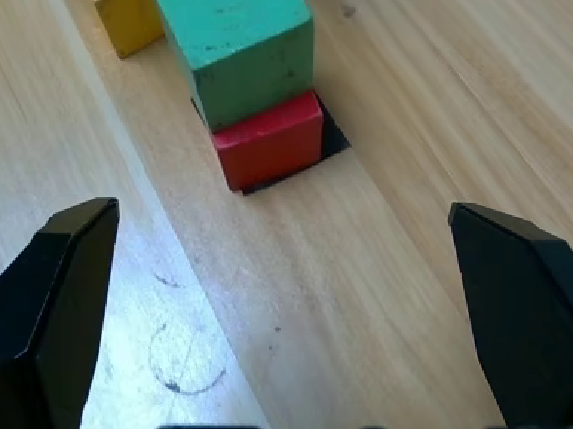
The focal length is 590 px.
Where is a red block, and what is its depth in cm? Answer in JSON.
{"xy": [270, 144], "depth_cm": 22.0}
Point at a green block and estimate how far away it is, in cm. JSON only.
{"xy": [238, 21], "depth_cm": 18.4}
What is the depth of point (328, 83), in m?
0.263
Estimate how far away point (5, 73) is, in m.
0.285
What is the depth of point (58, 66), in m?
0.283
